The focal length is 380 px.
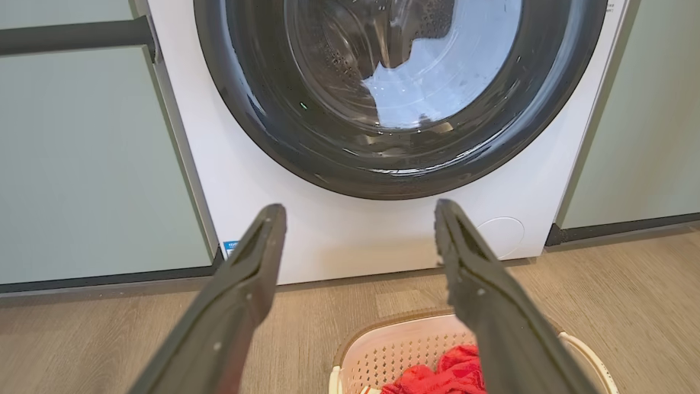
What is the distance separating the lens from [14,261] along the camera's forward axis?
64.5 cm

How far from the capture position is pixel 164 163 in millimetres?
541

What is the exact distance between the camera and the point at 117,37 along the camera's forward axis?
0.430m

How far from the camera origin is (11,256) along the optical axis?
0.637 m

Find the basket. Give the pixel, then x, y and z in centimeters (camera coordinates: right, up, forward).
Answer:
(394, 352), at (6.0, -20.6, 51.1)

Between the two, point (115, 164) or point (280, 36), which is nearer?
point (280, 36)

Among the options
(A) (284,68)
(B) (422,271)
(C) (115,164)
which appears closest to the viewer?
(A) (284,68)

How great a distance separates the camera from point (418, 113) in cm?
52.5

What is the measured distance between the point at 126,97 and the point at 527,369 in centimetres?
54.3

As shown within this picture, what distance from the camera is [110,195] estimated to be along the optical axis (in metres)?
0.568

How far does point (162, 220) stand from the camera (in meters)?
0.606

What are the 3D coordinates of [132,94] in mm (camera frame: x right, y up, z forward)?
(-276, 130, 474)

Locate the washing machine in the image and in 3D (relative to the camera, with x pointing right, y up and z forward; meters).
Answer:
(341,245), at (-0.013, -0.082, 0.657)

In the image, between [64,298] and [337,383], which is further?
[64,298]

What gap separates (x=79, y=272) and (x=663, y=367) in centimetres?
98.4

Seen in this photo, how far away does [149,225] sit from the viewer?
2.007 feet

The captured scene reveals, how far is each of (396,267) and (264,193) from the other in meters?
0.290

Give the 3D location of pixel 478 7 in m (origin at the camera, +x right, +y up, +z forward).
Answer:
(0.163, 0.242, 0.448)

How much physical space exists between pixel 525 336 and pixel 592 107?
0.619 metres
